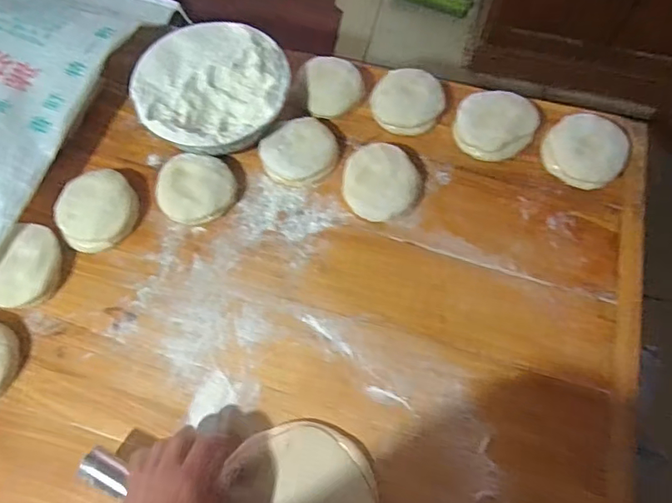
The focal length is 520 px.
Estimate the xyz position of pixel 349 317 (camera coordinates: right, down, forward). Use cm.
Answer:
(1.5, 7.6, 61.0)

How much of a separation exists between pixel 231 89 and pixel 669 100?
1.549 metres

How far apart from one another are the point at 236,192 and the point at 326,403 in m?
0.282

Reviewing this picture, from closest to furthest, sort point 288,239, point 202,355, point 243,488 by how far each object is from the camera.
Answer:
point 243,488
point 202,355
point 288,239

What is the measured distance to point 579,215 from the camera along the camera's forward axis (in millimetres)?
666

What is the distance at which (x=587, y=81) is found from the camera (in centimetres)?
168.7

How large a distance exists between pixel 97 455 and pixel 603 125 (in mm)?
700

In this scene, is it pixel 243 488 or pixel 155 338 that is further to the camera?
pixel 155 338

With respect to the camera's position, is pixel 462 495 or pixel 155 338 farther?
pixel 155 338

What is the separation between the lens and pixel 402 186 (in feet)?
2.107

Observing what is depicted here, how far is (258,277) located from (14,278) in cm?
28.9

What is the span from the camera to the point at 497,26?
167.3 centimetres

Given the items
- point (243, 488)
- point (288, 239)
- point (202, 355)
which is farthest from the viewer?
point (288, 239)

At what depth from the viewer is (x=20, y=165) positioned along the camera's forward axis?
0.609 m

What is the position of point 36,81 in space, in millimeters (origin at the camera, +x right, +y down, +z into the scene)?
(-392, -223, 650)

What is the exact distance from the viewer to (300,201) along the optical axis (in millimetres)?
665

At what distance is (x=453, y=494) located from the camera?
538mm

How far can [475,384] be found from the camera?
1.897 feet

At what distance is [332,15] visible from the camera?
1.955 meters

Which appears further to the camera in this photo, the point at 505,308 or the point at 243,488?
the point at 505,308

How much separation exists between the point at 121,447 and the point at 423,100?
55.5 cm

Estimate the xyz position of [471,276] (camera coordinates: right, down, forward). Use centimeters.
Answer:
(16.0, 2.9, 62.6)

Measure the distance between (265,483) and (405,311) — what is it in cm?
23.7
